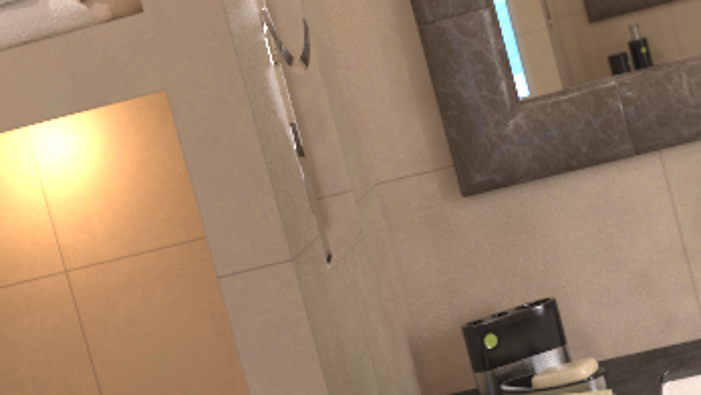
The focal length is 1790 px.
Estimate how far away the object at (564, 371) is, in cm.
204.8
